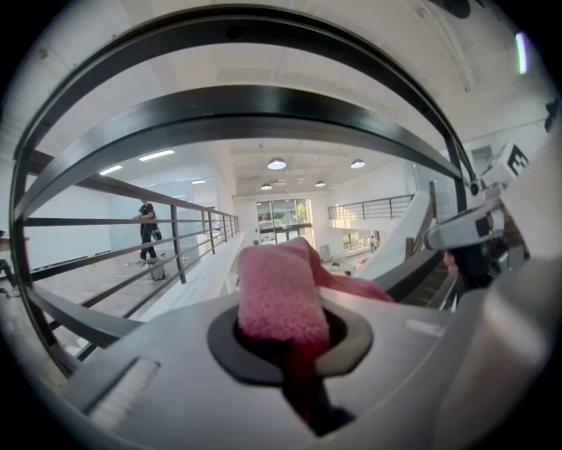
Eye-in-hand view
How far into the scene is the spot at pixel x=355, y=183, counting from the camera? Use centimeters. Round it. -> about 595 centimeters
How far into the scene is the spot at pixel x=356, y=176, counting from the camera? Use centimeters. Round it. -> about 587 centimeters
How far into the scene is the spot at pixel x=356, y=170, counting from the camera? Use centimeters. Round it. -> about 550 centimeters
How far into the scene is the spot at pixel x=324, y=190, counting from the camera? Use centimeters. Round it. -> about 785 centimeters
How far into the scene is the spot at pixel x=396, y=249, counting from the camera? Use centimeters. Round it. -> about 217 centimeters
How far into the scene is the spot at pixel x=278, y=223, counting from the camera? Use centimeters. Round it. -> about 768 centimeters
